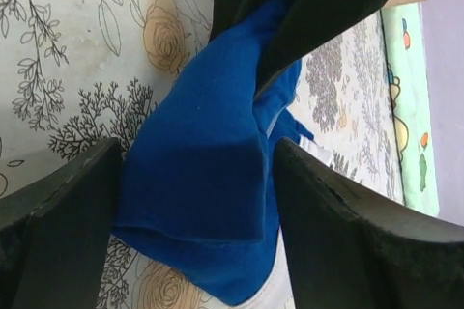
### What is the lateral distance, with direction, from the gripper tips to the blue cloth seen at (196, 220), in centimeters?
right: 0.1 centimetres

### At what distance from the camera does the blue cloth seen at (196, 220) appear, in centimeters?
13.2 centimetres

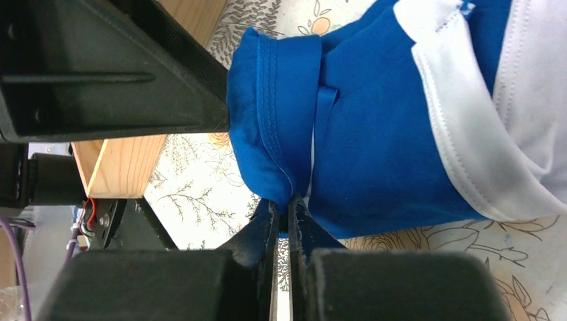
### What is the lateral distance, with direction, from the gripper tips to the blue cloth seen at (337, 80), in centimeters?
right: 2.4 centimetres

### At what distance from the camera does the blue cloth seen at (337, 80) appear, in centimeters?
13.3 centimetres

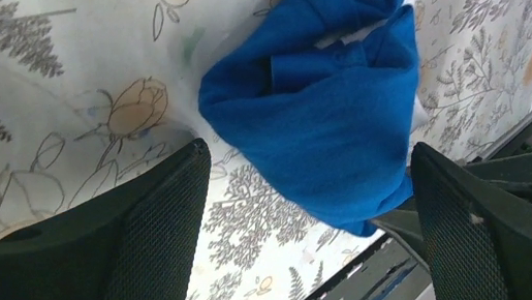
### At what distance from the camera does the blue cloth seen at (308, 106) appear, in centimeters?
13.3 centimetres

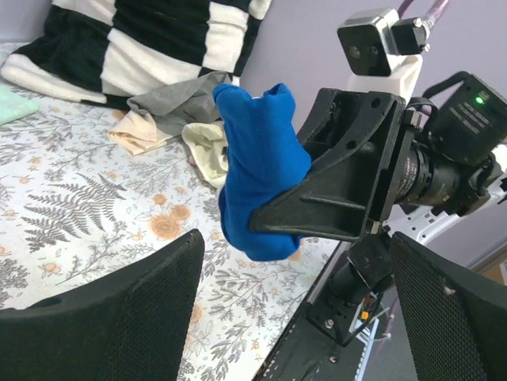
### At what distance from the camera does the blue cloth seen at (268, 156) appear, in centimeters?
17.9 centimetres

